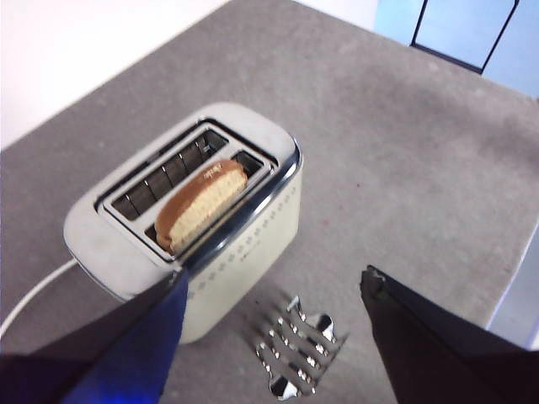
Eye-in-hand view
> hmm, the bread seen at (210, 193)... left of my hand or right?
left
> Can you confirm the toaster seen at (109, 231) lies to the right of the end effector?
no
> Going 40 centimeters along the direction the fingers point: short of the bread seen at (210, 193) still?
no
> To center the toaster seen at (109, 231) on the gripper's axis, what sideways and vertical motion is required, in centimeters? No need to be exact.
16 centimeters to the left, 9 centimeters down
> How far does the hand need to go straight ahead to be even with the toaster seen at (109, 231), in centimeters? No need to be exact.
23 centimeters
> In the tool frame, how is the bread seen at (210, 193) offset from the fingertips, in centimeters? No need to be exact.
6 centimeters to the left, 4 centimeters down, 22 centimeters forward
